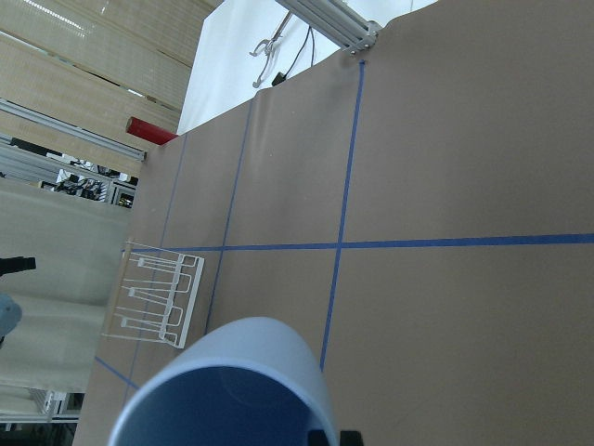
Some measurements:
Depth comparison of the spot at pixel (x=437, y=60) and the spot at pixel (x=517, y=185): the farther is the spot at pixel (x=437, y=60).
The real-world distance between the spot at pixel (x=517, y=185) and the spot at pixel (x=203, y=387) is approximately 44 centimeters.
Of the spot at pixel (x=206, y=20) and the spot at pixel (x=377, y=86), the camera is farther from the spot at pixel (x=206, y=20).
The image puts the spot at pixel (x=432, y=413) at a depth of 51 centimeters.
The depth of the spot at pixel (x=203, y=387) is 21 centimeters.
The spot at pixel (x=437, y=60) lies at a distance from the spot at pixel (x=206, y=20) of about 152 centimeters.
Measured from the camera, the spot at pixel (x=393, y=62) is 73 centimeters away.
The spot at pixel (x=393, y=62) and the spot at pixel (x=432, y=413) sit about 54 centimeters from each other.
